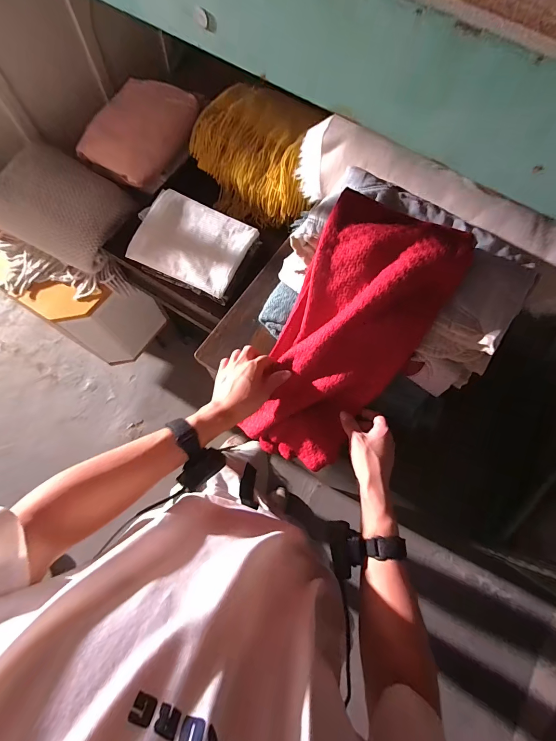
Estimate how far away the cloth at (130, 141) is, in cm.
103.1
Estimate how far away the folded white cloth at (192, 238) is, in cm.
79.5
